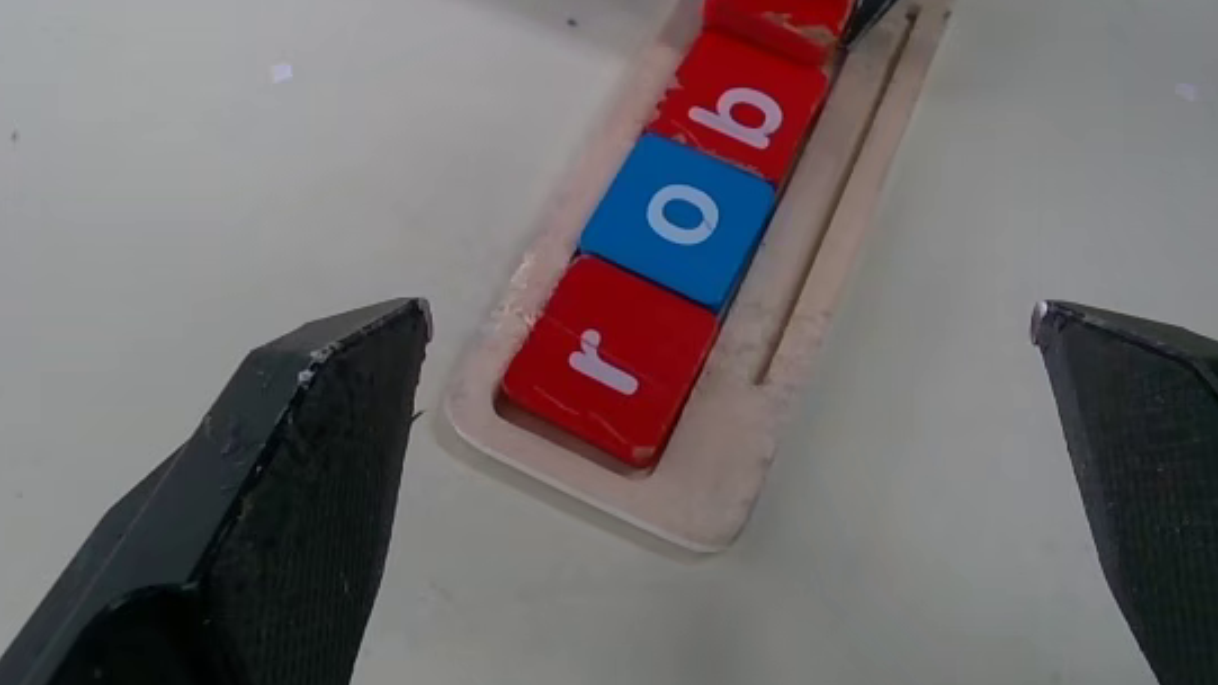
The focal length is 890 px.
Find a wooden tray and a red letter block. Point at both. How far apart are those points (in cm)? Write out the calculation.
Wooden tray: pixel (694, 501), depth ≈ 15.9 cm
Red letter block: pixel (739, 104), depth ≈ 19.2 cm
Gap in the image plane ≈ 7.8 cm
Depth gap = 19.2 − 15.9 = 3.3 cm
Distance = √(gap in the image plane² + depth gap²) = √(7.8² + 3.3²) = 8.5 cm
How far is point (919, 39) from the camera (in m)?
0.208
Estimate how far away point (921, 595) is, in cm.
15.4
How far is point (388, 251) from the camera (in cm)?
18.5
